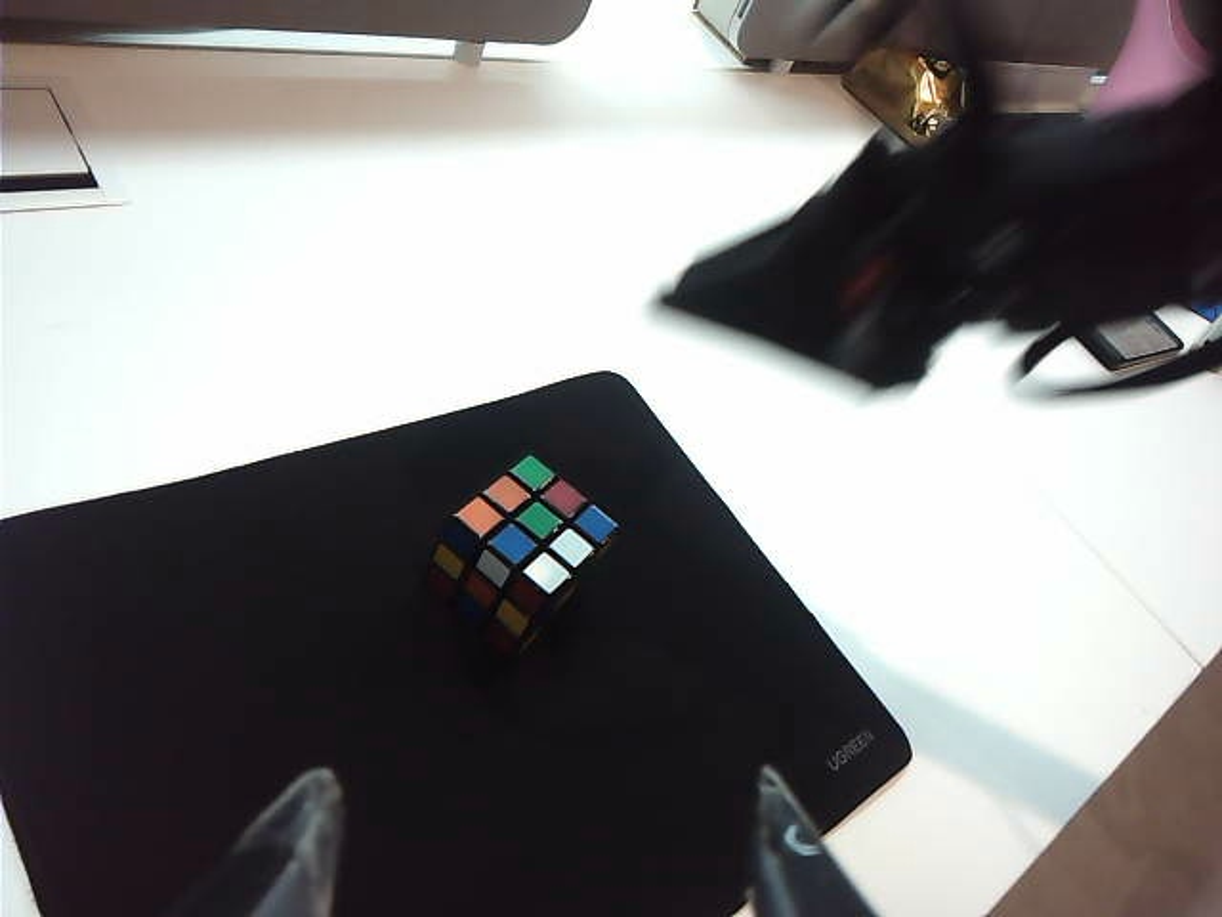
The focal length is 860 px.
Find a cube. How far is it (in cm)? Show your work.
Position in the image: (510, 553)
Opposite edges: (461, 615), (568, 484)
Span in pixels = sqrt((568 - 461)^2 + (615 - 484)^2) = 169 px
True span ≈ 7.9 cm
Depth = focal length * true span / span in pixels = 860 * 7.9 / 169 = 40.2 cm
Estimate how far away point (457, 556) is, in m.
0.384
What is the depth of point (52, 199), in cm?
47.3
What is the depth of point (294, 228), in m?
0.532
